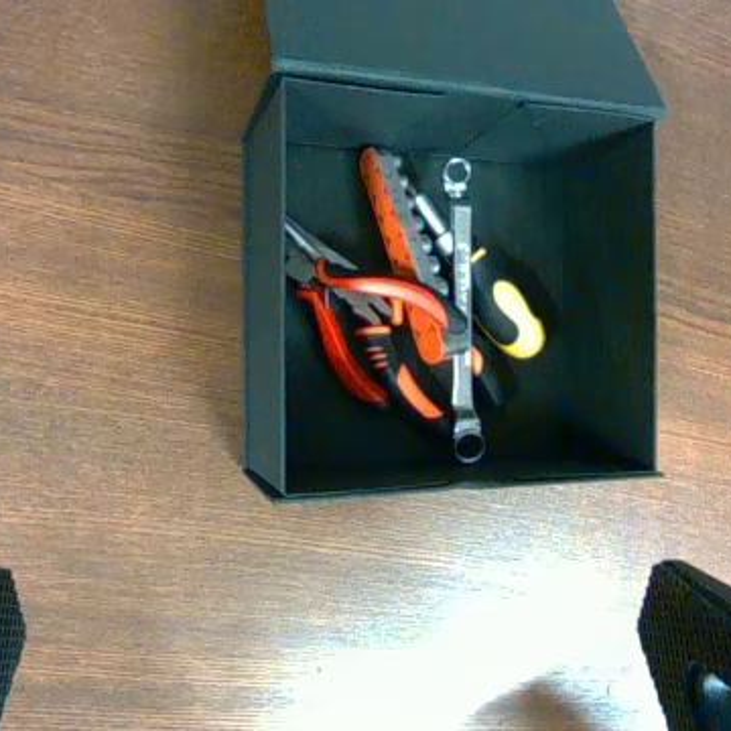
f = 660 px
The orange pliers at (319, 271): nearer than 200 millimetres to the end effector's fingertips? -> no
In this picture, the screwdriver at (508, 323) is left of the gripper or right? -> right
Advance the TCP 210 millimetres along its approach direction: would it remain short of the screwdriver at (508, 323)? -> yes
